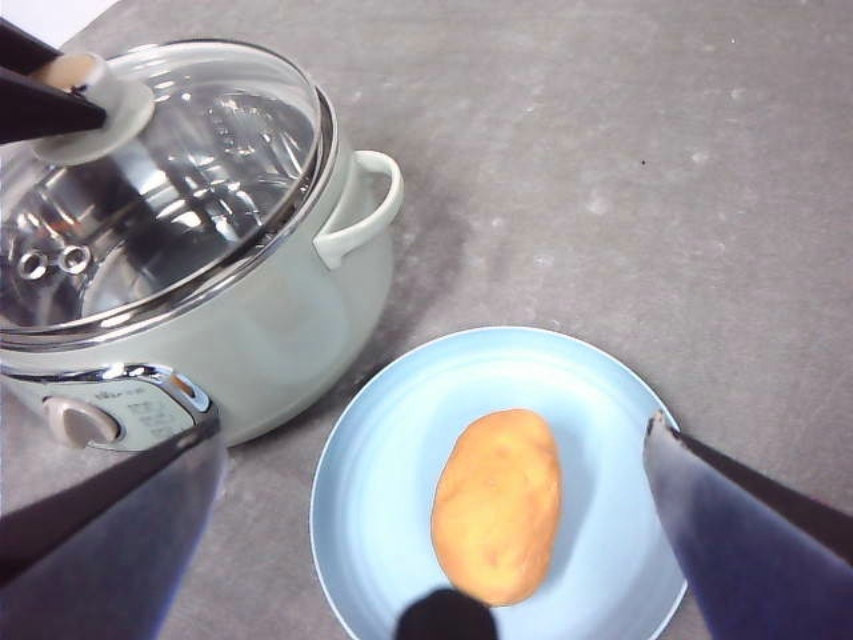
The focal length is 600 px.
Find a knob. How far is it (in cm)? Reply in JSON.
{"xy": [77, 423], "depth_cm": 31.0}
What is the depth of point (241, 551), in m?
0.345
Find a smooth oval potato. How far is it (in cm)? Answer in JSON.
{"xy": [499, 492], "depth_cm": 27.6}
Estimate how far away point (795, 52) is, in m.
0.511
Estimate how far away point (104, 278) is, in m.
0.404
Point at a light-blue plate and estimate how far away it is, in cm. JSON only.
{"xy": [615, 583], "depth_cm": 29.6}
